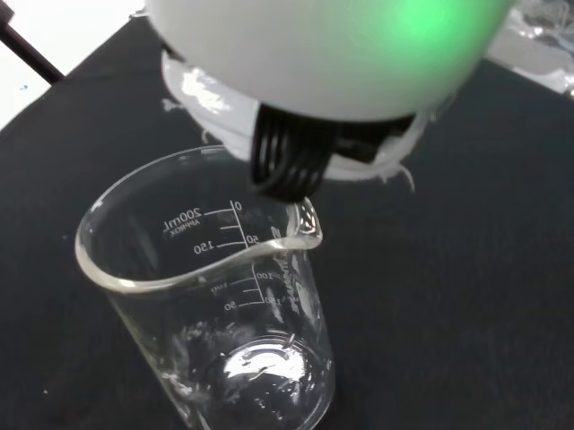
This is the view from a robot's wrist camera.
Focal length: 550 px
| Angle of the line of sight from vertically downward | 52 deg |
